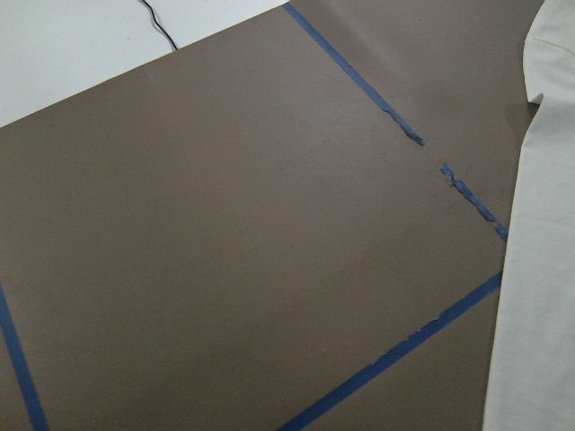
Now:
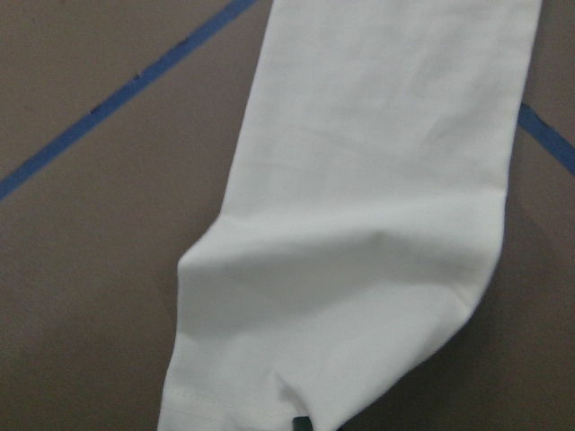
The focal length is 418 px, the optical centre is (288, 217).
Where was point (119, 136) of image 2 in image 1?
[398, 383]
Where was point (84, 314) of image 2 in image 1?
out of view
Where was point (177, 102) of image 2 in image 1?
[438, 363]
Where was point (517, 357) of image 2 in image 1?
out of view
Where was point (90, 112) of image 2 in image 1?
[373, 360]
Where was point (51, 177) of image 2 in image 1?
[349, 410]
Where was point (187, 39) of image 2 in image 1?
[439, 313]
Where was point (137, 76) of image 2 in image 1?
[405, 336]
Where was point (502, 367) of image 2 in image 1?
out of view
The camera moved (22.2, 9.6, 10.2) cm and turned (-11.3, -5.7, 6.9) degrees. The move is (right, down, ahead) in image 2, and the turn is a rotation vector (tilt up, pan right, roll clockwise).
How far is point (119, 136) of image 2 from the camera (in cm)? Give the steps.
Same point in image 1: (398, 383)
Lens distortion: small
With the camera's turn undone = (398, 383) rotated by (11.3, 5.7, -6.9) degrees = (451, 281)
Parallax in x = 451 - 119 = 332 px
Pixels from centre = 451 - 288 = 163 px
Depth = (focal length · move right - pixels from centre · move ahead) / parallax = (418 · 22.2 - 163 · 10.2) / 332 = (9279.6 - 1662.6) / 332 = 7617 / 332 = 22.9 cm
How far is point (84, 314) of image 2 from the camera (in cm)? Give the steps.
Same point in image 1: out of view, so can't triangulate
Depth by eye ≈ 20.7 cm
